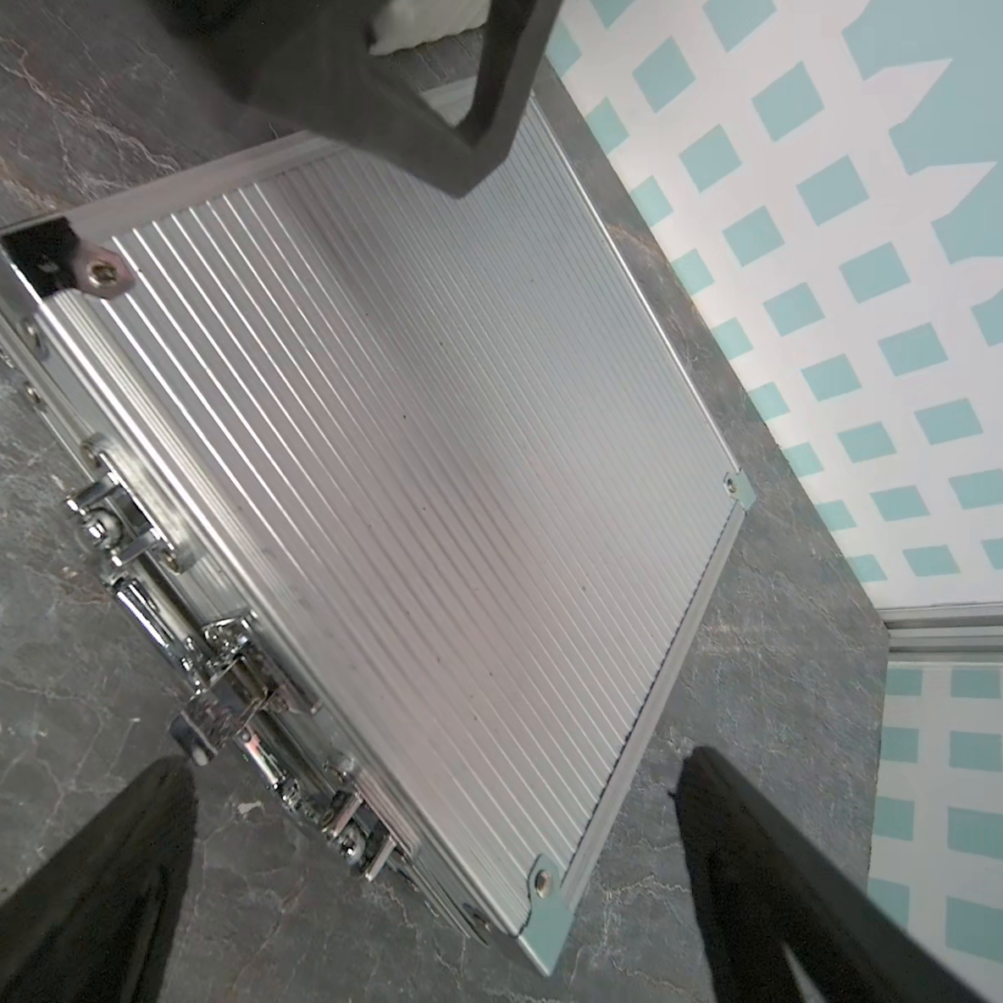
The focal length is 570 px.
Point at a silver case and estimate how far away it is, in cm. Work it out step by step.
Pixel: (376, 390)
Opposite edges: (231, 158), (607, 832)
Apparent size = √((607 - 231)² + (832 - 158)²) = 772 px
Actual size ≈ 21.2 cm
Distance = focal length × actual size / apparent size = 570 × 21.2 / 772 = 15.7 cm
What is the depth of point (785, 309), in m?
0.428
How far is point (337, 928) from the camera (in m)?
0.181
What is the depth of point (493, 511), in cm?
17.8
